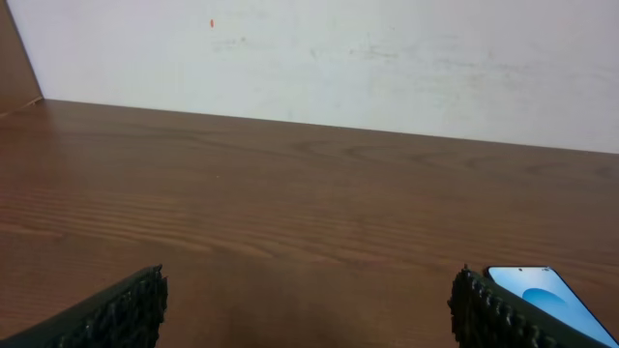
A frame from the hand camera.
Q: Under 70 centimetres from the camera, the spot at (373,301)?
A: yes
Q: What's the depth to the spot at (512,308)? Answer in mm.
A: Somewhere near 72 millimetres.
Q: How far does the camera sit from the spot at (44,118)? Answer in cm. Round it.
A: About 54 centimetres from the camera.
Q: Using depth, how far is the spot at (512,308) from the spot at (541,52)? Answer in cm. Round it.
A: Roughly 63 centimetres.
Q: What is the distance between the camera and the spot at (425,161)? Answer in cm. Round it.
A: That's 52 centimetres.
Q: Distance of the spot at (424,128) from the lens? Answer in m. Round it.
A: That's 0.61 metres.
